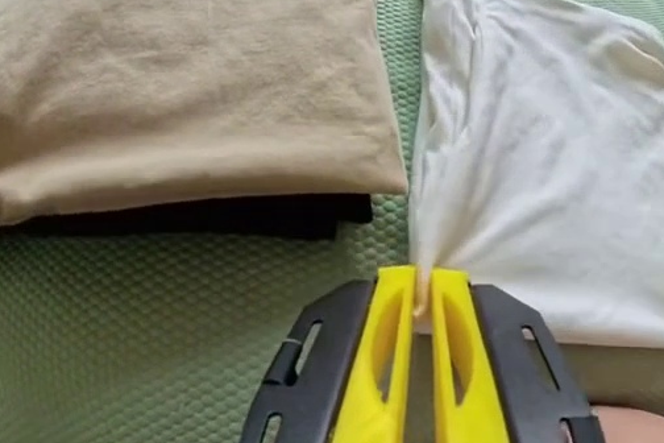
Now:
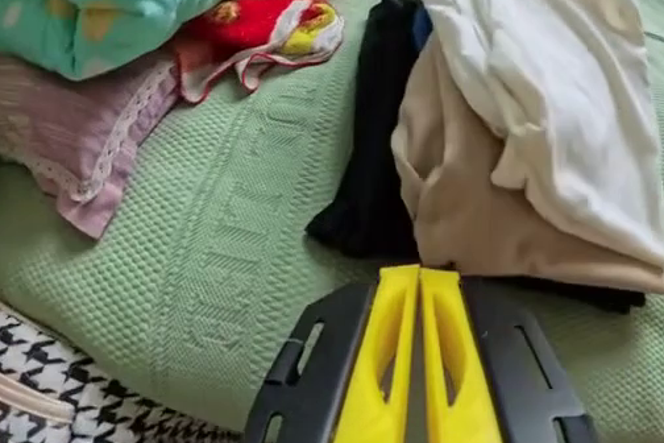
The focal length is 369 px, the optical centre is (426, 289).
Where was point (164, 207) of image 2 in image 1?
out of view
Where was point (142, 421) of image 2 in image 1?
out of view
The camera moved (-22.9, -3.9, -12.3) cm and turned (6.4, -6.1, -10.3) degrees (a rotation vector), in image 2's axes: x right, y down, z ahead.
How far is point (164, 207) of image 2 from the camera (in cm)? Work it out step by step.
Match in image 1: out of view, so can't triangulate
Estimated depth ≈ 26.5 cm
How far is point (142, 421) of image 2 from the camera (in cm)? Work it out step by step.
Match in image 1: out of view, so can't triangulate
Estimated depth ≈ 28.8 cm
